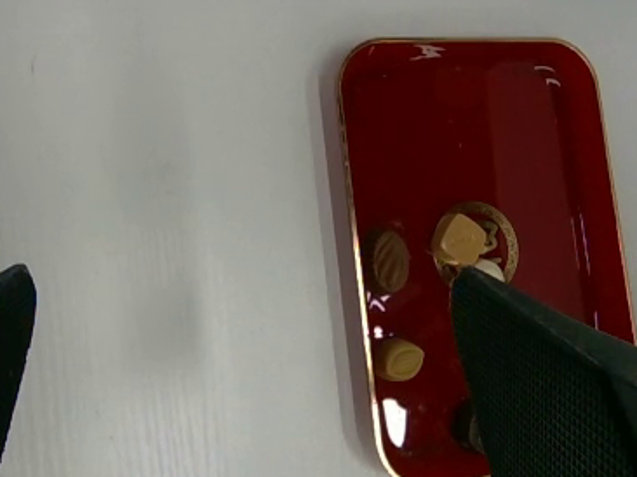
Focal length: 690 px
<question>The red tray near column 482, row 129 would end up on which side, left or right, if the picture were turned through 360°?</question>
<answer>right</answer>
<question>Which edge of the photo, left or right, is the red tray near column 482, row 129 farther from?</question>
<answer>left</answer>
